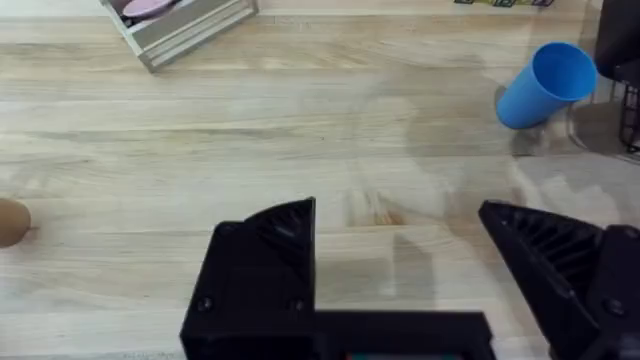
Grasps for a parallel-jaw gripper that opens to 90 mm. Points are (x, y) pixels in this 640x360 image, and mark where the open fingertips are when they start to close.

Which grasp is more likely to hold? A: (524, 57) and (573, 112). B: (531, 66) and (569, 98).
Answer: A

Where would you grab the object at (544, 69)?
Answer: [[519, 60], [576, 110]]

